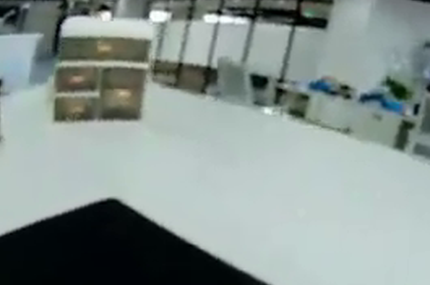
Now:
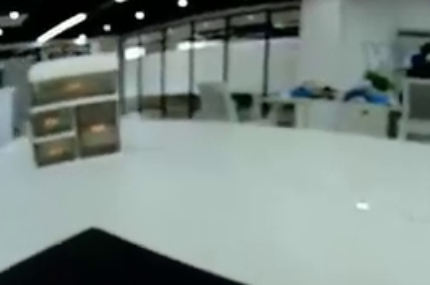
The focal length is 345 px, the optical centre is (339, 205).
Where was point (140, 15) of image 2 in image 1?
out of view
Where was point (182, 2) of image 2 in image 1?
out of view
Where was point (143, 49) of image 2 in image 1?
[169, 14]
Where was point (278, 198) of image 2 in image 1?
[295, 198]
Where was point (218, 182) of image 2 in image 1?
[237, 170]
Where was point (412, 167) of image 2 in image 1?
[423, 187]
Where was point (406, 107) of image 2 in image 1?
[420, 120]
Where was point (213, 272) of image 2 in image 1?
[233, 265]
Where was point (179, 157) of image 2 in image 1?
[198, 137]
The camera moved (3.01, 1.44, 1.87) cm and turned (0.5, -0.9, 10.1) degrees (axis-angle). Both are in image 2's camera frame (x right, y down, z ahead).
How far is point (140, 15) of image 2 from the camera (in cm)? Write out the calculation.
Match in image 1: out of view, so can't triangulate
Depth ≈ 527.3 cm
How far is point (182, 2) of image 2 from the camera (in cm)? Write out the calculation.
Match in image 1: out of view, so can't triangulate
Depth ≈ 498.1 cm
